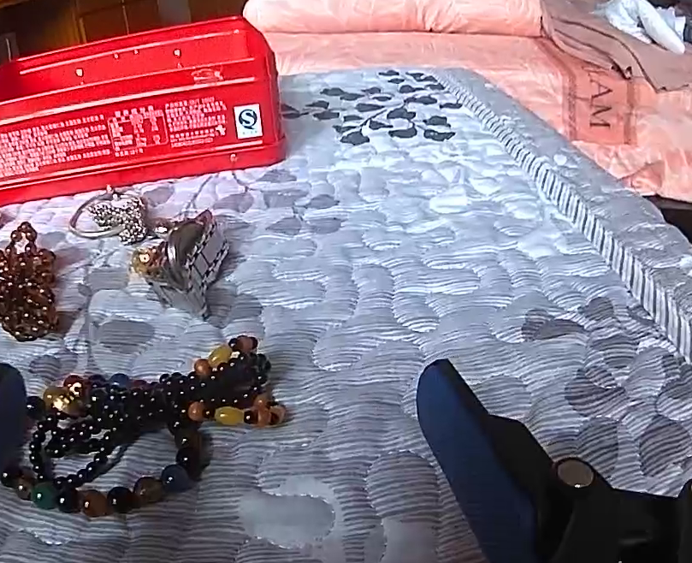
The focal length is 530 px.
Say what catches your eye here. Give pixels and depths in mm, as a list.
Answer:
- dark beads (137, 425): 142 mm
- red box (103, 117): 272 mm

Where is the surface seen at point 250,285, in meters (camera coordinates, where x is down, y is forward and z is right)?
(0.002, 0.214, -0.039)

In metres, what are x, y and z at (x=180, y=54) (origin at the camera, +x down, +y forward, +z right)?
(-0.222, 0.461, -0.155)

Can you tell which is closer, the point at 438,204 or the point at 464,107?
the point at 438,204

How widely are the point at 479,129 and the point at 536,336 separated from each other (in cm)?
21.8

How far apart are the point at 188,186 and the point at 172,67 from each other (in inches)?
9.47

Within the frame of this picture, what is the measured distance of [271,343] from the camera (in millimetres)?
185

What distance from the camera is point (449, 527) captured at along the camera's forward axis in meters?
0.123

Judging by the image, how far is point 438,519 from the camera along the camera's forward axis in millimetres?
125

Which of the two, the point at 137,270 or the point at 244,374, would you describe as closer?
the point at 244,374

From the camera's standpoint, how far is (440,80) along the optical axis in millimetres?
475

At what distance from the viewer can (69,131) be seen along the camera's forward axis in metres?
0.270

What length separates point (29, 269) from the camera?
7.88 inches

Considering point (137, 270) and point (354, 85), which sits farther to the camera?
point (354, 85)

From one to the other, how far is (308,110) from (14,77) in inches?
11.70

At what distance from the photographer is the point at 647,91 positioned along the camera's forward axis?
0.740 m

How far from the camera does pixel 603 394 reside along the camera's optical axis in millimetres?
156

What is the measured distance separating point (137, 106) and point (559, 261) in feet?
0.787
